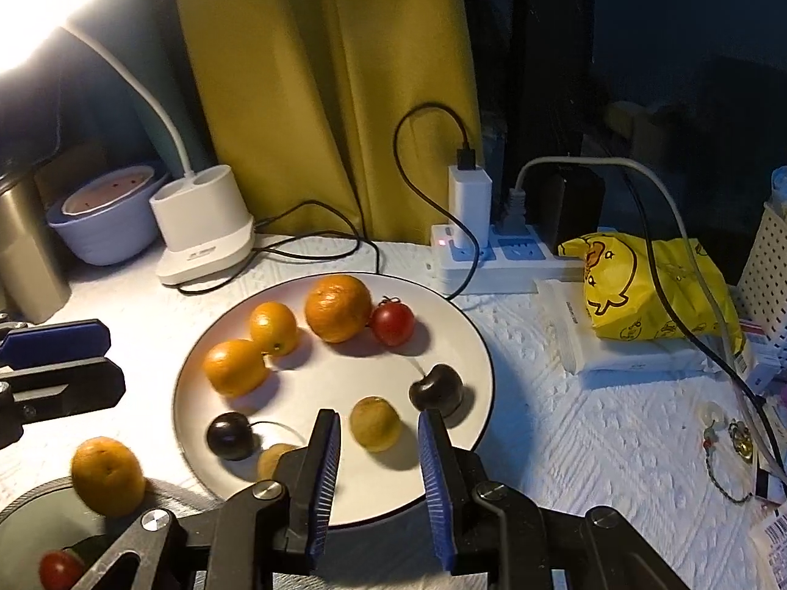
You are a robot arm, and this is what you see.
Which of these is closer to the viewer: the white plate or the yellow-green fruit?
yellow-green fruit
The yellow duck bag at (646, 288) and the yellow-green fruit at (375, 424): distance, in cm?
17.7
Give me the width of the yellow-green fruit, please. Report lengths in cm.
2.8
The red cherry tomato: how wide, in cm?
2.9
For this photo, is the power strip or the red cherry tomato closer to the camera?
red cherry tomato
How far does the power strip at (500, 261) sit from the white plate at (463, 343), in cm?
9.6
